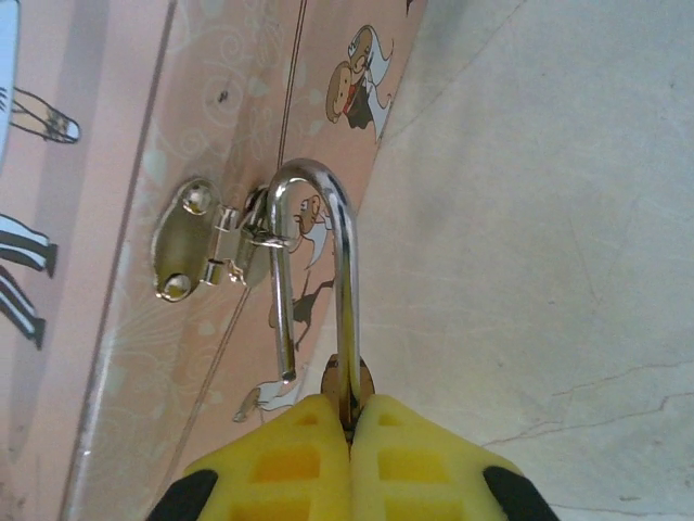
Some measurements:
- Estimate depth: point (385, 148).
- 0.137 m
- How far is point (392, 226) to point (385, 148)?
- 0.025 m
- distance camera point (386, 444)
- 0.071 m
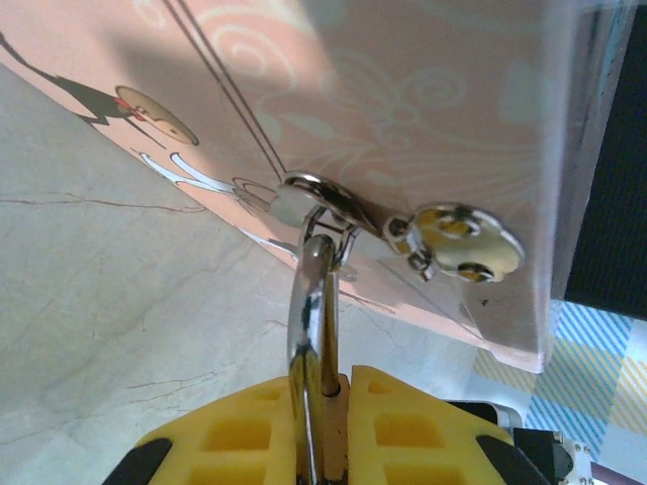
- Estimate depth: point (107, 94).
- 0.061 m
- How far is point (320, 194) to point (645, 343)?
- 0.624 m
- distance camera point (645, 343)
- 0.500 m
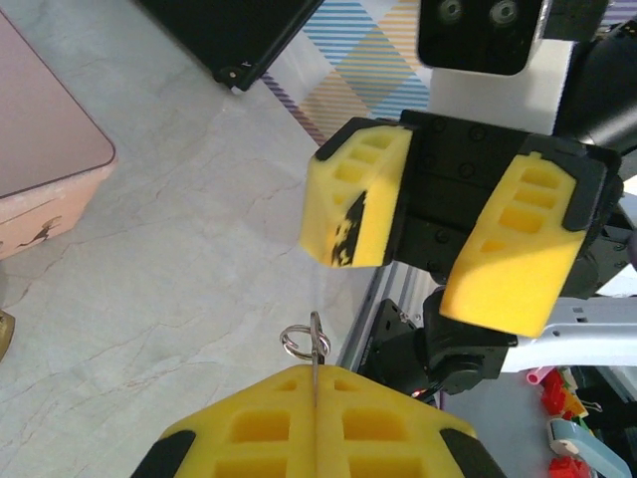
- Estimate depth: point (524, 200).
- 0.114 m
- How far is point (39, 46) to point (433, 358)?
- 0.459 m
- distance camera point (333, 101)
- 0.640 m
